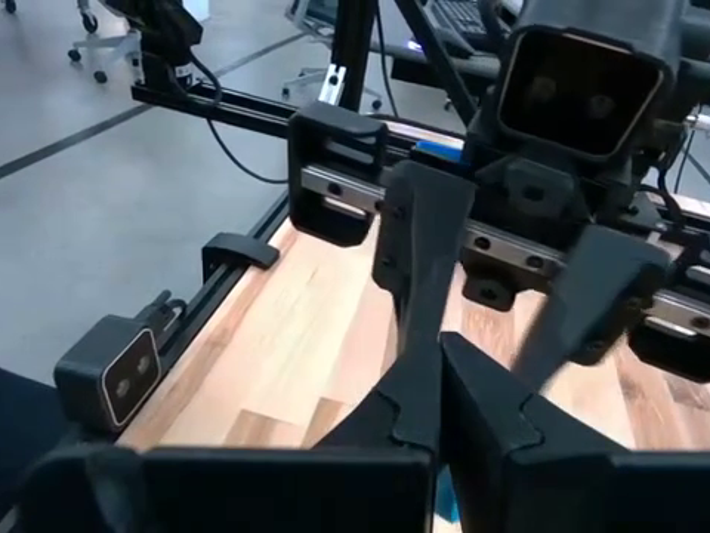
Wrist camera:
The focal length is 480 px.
Which object lies further away from the lens, the spot at [19, 261] or the spot at [701, 406]? the spot at [19, 261]
What's the straight distance from the spot at [19, 261] over to the spot at [419, 261]? 183.7 cm
Of the spot at [261, 185] and the spot at [419, 261], which has the smaller depth? the spot at [419, 261]
Please verify whether the lens is less than 44 cm from the spot at [539, 276]. yes
I want the depth gap: how far behind the spot at [70, 359] is the spot at [88, 101]? 244.5 cm
